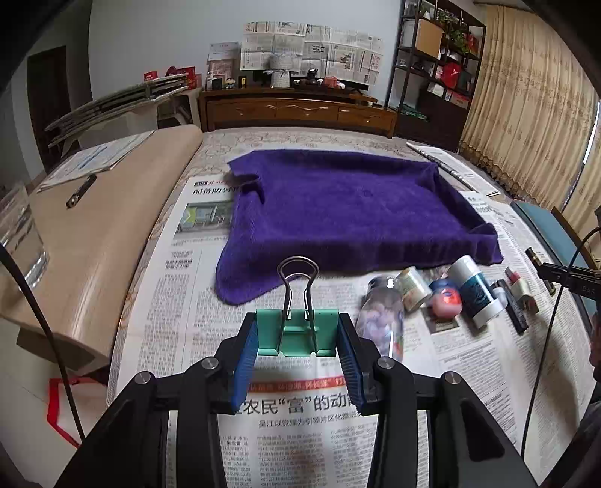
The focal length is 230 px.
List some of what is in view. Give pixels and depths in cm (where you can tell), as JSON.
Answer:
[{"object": "green binder clip", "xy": [298, 332], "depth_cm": 11.0}, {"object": "small white jar", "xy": [413, 287], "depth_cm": 18.3}, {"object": "pen", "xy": [81, 192]}, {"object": "pill bottle", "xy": [381, 319], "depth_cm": 15.6}, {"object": "beige bench", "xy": [94, 233]}, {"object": "pink pot", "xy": [445, 302], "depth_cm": 18.3}]

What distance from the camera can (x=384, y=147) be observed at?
0.507 metres

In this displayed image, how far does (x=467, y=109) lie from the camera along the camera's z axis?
5.627 feet

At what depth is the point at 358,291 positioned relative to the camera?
0.206 metres

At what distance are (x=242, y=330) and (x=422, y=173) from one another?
41.8 centimetres

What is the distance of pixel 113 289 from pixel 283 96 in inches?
82.10

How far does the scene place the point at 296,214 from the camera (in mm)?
270

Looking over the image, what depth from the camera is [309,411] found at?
0.445 feet

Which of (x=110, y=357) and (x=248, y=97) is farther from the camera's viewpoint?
(x=248, y=97)

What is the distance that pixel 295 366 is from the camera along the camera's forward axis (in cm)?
15.8

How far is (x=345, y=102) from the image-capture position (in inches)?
67.72

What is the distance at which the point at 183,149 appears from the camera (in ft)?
1.140

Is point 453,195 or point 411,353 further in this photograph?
point 453,195

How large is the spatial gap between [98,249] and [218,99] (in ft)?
6.734

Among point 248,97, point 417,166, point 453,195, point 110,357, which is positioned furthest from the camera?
point 248,97

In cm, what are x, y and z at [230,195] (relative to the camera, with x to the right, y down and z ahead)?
(-9.0, -9.0, 29.8)

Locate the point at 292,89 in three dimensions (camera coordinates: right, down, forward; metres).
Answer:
(-0.038, -1.457, 1.569)

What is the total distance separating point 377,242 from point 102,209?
310 mm
